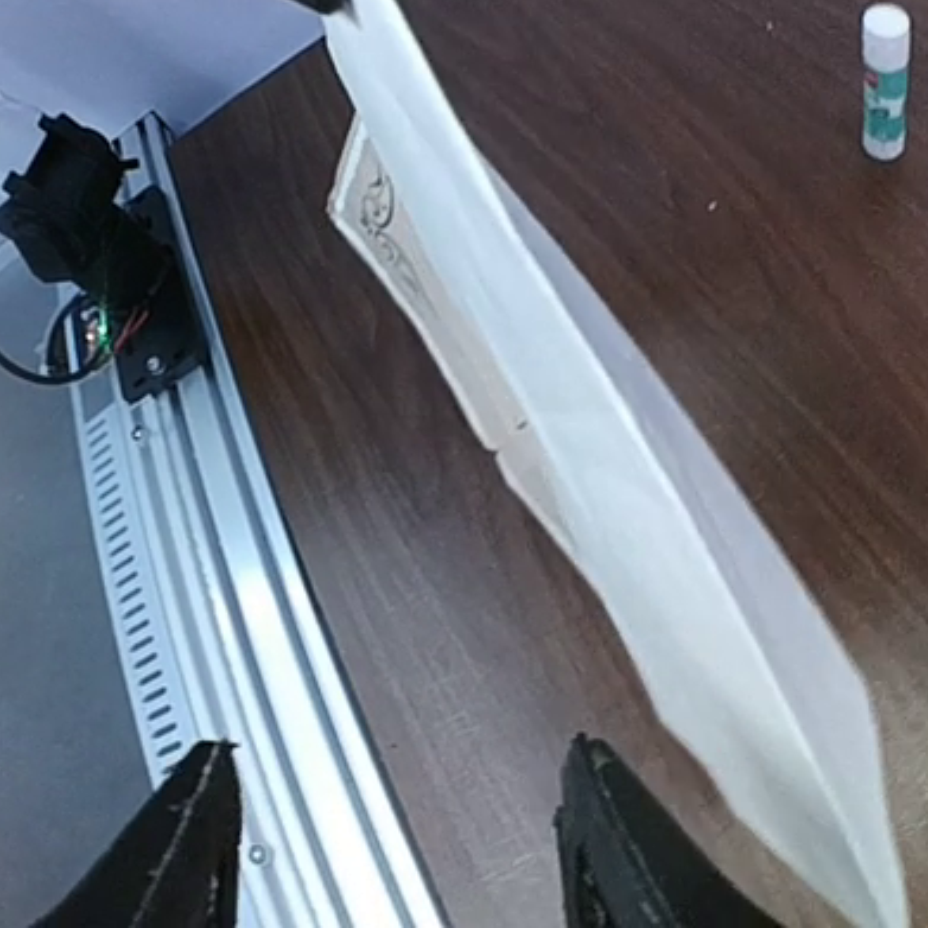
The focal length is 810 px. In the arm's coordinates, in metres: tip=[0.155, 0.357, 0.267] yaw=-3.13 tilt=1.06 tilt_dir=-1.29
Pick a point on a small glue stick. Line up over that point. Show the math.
Small glue stick: pixel (884, 24)
Where the gripper would land: (660, 795)
Gap right in the picture: about 0.182 m
Gap up in the picture: about 0.291 m
Picture right, in the arm's axes = (cos(yaw), sin(yaw)) = (cos(-3.13), sin(-3.13)) = (-1.000, -0.012)
Picture up, in the arm's axes = (-sin(yaw), cos(yaw)) = (0.012, -1.000)
Move = gap right * picture right + gap up * picture up = 0.182 * (-1.000, -0.012) + 0.291 * (0.012, -1.000) = (-0.179, -0.293) m
New position = tip + move = (0.155, 0.357) + (-0.179, -0.293) = (-0.024, 0.064) m
Length of the move = sqrt((-0.179)^2 + (-0.293)^2) = 0.343 m
Already lined up (within 0.02 m)? 0.343 >= 0.02, so no
